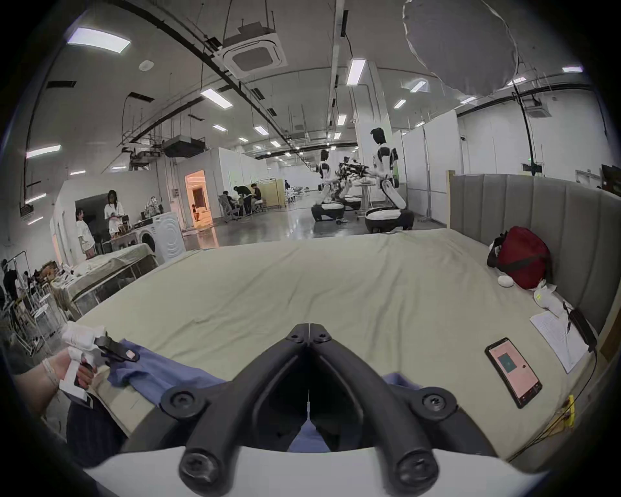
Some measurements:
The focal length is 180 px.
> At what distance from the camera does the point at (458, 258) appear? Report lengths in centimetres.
59.2
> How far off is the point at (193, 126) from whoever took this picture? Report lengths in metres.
5.569
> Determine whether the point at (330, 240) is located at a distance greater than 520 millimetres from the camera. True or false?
True
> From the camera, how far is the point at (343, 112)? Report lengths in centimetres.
579.5
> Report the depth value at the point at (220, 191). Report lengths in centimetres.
630.3
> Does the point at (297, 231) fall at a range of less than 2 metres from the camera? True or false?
False
